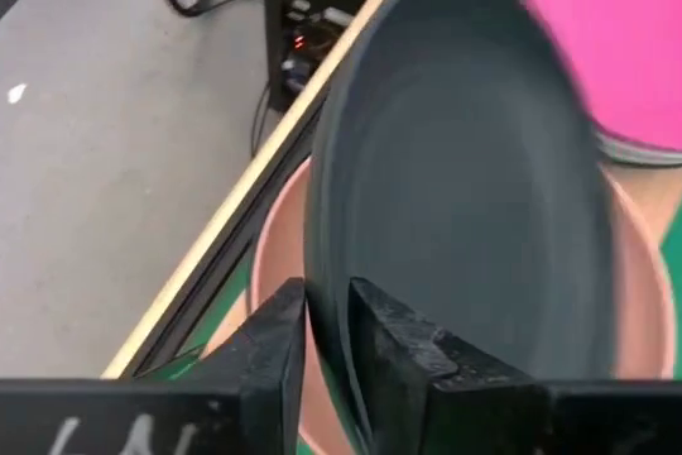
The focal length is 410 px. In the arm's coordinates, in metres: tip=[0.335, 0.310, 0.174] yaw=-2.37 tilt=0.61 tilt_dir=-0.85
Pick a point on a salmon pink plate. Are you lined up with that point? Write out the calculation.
Salmon pink plate: at (282, 240)
Where the gripper would land if lowered vertically: (330, 302)
Error right in the picture ≈ -0.012 m
Error up in the picture ≈ 0.047 m
Picture right, in the arm's axes = (cos(yaw), sin(yaw)) = (cos(-2.37), sin(-2.37)) = (-0.717, -0.697)
Picture up, in the arm's axes = (-sin(yaw), cos(yaw)) = (0.697, -0.717)
Move = error right × picture right + error up × picture up = -0.012 × (-0.717, -0.697) + 0.047 × (0.697, -0.717) = (0.041, -0.025) m
New position = tip + move = (0.335, 0.310) + (0.041, -0.025) = (0.376, 0.285) m
Length of the move = √(0.041² + (-0.025)²) = 0.048 m
Lined up (within 0.02 m)? 0.048 ≥ 0.02, so no
